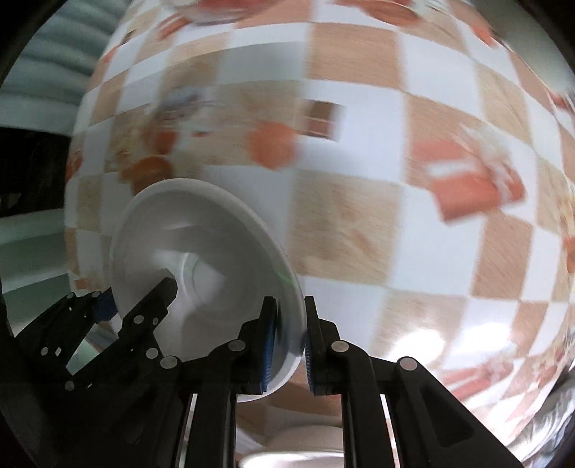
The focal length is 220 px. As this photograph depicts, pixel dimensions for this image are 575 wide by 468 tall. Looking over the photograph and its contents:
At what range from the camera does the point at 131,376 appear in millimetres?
64

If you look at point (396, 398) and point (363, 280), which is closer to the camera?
point (396, 398)

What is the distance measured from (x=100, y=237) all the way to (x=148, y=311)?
0.461 feet

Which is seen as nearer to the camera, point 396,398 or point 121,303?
point 396,398

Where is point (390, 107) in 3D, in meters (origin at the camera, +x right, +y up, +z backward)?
(0.060, 0.082, -0.104)

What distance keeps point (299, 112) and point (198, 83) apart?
0.086 m

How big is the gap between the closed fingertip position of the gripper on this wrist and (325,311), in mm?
21

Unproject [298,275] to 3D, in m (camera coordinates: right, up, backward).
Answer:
(0.005, -0.017, -0.130)

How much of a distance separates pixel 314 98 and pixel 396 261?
0.353 ft

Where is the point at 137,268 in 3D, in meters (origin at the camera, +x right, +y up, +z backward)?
(-0.098, -0.014, -0.118)

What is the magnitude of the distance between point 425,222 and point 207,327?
0.505 ft

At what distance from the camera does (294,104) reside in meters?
0.115

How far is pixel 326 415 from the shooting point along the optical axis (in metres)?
0.143

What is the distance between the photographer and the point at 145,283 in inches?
4.82

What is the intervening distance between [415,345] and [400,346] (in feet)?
0.038

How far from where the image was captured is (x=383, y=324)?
0.124 m

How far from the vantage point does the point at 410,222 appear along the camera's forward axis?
0.113m

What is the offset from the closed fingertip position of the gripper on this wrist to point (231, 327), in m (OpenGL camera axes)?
(-0.040, -0.018, -0.009)

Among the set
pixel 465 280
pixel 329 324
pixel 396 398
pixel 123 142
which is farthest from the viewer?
pixel 123 142

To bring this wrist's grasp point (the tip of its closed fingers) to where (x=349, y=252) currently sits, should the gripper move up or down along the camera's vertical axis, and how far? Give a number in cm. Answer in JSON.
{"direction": "up", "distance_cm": 3.3}

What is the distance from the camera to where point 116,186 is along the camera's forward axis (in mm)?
150

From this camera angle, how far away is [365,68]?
0.334ft

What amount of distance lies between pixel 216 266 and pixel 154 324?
0.055m

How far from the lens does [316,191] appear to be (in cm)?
12.1

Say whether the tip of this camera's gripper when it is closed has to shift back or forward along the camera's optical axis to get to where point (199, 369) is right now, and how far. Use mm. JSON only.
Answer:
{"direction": "back", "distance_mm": 63}

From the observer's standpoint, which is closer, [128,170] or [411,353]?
[411,353]

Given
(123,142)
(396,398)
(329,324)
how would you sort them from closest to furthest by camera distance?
(396,398) → (329,324) → (123,142)
